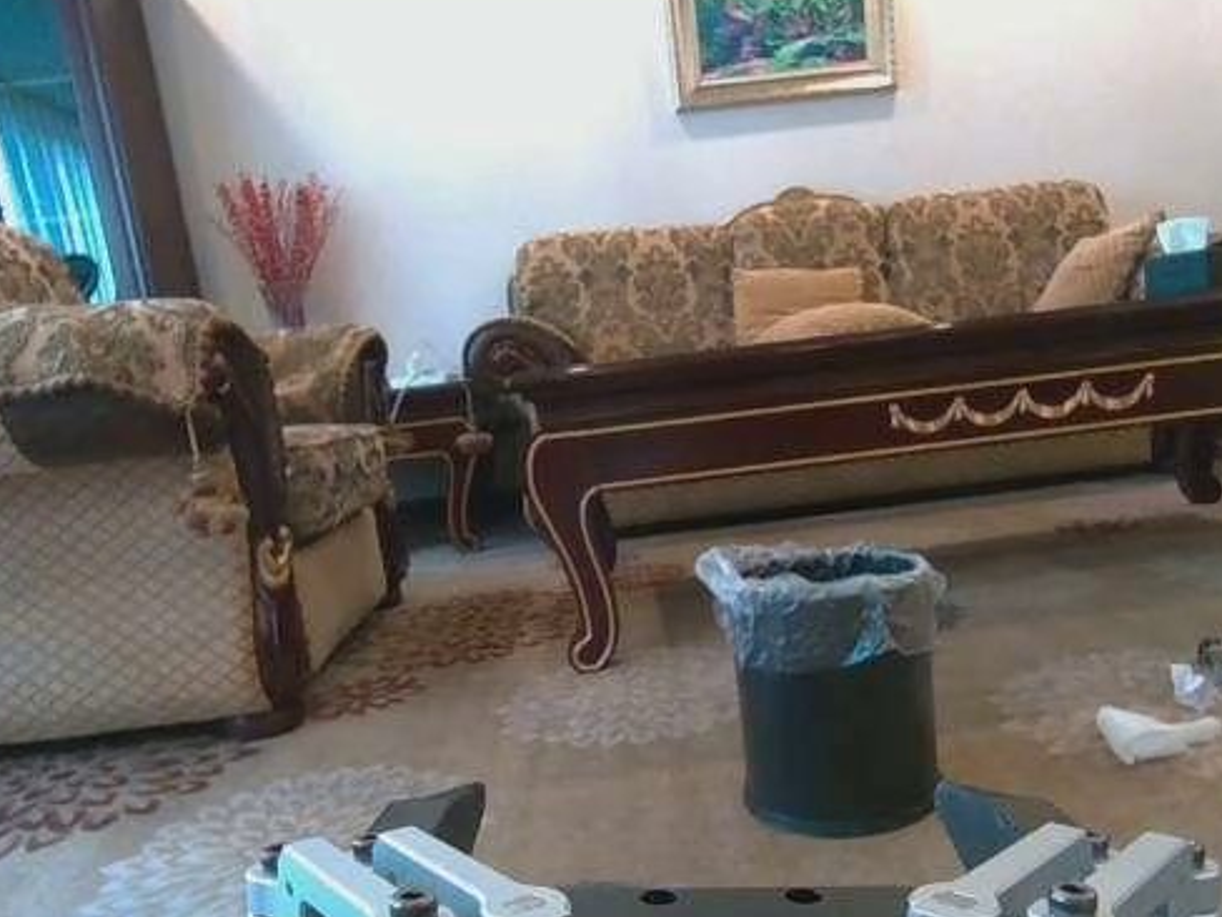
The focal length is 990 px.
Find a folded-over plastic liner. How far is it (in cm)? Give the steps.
Position in the image: (795, 607)
Edges: (717, 607), (932, 607)
Size in pixels = 932 − 717 = 215 px
True size ≈ 22.5 cm
Distance = focal length × true size / size in pixels = 990 × 22.5 / 215 = 103.6 cm
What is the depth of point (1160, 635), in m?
1.536
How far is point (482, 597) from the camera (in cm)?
239.6
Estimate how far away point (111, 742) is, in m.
1.610
